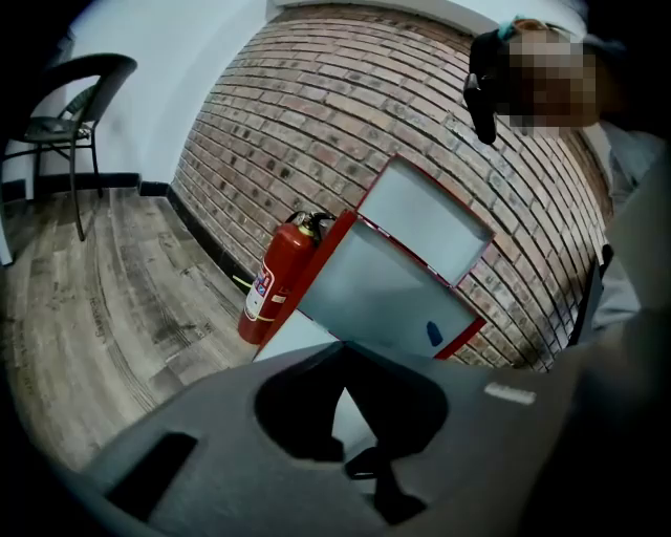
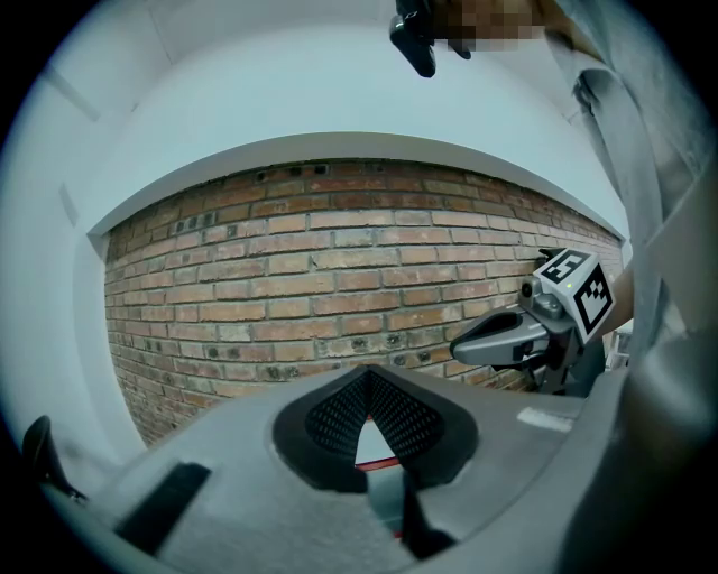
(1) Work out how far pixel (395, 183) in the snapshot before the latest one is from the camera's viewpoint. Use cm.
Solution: It's about 38.3 cm away.
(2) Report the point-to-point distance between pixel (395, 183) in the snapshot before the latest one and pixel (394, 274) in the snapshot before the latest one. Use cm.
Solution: 24.9 cm
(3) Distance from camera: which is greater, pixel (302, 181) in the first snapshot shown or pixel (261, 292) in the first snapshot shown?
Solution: Looks like pixel (302, 181) in the first snapshot shown.
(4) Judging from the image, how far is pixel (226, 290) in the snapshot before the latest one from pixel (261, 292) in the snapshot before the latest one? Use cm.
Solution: They're about 33.2 cm apart.
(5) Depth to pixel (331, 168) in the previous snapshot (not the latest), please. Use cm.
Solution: It's roughly 42.9 cm from the lens.
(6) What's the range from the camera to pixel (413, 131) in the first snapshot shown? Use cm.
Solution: Somewhere near 34.3 cm.
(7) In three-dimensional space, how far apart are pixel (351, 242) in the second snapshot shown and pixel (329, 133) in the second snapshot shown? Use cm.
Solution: 28.5 cm or so.
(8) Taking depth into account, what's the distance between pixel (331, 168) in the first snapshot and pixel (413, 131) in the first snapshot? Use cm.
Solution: 26.4 cm or so.
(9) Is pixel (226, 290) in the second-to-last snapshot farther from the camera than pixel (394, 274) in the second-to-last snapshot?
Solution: yes
